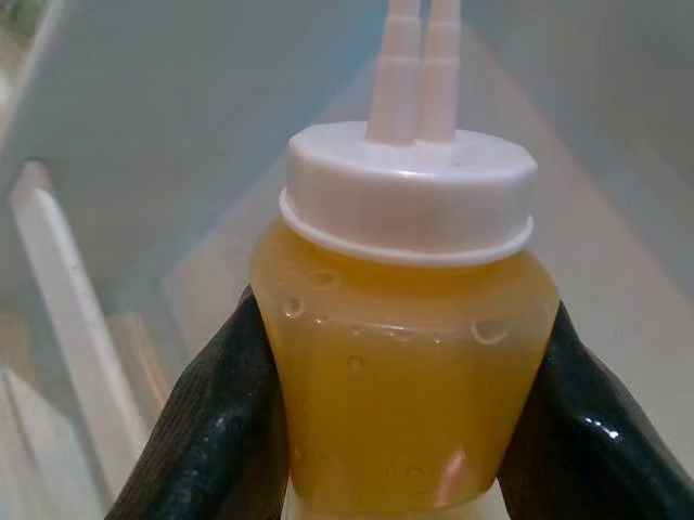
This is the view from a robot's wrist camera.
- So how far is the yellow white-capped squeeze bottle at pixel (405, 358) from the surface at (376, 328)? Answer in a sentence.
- The estimated distance from the surface at (376, 328) to the yellow white-capped squeeze bottle at pixel (405, 358) is 0.5 cm.
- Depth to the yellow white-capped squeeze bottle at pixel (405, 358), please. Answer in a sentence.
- From the viewpoint of this photo, the yellow white-capped squeeze bottle at pixel (405, 358) is 5.6 cm away.
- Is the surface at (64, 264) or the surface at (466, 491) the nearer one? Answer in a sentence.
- Comparing the surface at (64, 264) with the surface at (466, 491), the nearer to the camera is the surface at (466, 491).
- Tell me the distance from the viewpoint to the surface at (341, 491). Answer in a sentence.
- The distance from the camera to the surface at (341, 491) is 6.7 cm.
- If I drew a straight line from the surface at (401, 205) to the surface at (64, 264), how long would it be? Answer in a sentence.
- The surface at (401, 205) and the surface at (64, 264) are 13.4 cm apart.
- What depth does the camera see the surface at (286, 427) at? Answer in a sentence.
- The surface at (286, 427) is at a depth of 6.5 cm.
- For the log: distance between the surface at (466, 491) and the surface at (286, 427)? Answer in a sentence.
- The 3D distance between the surface at (466, 491) and the surface at (286, 427) comes to 2.9 cm.
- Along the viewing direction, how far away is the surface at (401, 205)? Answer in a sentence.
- The camera sees the surface at (401, 205) at a depth of 5.6 cm.
